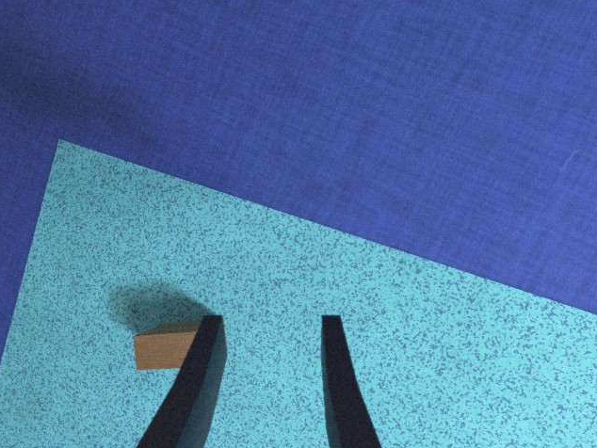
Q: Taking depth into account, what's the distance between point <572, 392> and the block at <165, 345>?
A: 0.255 metres.
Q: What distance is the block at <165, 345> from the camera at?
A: 0.242 metres.
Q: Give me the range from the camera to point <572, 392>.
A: 0.210 metres.
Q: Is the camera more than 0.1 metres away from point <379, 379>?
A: Yep.
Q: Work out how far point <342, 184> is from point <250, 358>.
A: 0.142 metres.
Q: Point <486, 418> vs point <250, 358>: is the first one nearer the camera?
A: Yep.
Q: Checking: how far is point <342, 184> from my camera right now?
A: 0.247 metres.
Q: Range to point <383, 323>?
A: 0.238 metres.
